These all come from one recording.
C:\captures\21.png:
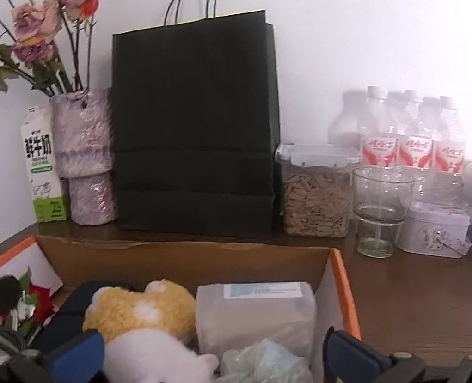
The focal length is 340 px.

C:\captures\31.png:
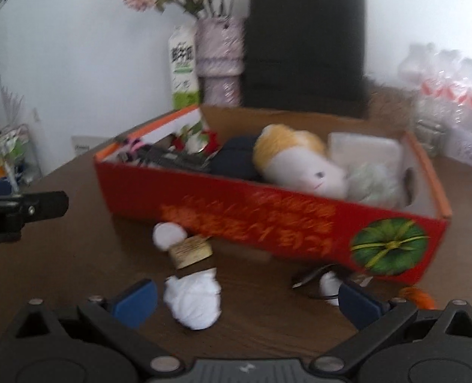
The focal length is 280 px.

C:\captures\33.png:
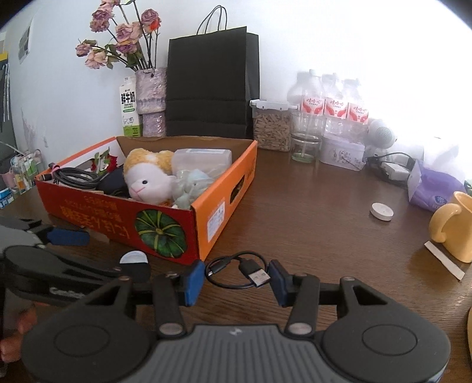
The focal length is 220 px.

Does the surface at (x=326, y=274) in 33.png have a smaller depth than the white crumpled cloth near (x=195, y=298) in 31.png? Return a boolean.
False
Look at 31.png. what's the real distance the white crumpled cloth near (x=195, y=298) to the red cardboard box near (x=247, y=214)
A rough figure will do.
3 in
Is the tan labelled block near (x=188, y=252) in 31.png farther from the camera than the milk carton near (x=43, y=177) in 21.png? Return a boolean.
False
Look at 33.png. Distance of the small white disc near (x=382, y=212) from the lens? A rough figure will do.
11 in
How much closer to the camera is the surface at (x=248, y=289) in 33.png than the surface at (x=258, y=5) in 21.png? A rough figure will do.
13 in
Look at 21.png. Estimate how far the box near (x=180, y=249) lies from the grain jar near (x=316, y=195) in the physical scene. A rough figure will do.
9 in
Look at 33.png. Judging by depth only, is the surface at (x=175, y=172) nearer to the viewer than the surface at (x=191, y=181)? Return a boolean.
False
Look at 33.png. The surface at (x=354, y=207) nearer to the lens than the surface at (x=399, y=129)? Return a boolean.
True
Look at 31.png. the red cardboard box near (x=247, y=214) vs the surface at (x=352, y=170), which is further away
The surface at (x=352, y=170)
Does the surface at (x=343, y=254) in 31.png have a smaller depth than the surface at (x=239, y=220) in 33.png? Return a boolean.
True
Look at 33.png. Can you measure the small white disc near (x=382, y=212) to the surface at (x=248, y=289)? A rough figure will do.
10 in
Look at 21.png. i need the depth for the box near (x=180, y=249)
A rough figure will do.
13 in
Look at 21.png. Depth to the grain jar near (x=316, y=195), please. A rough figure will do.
19 in
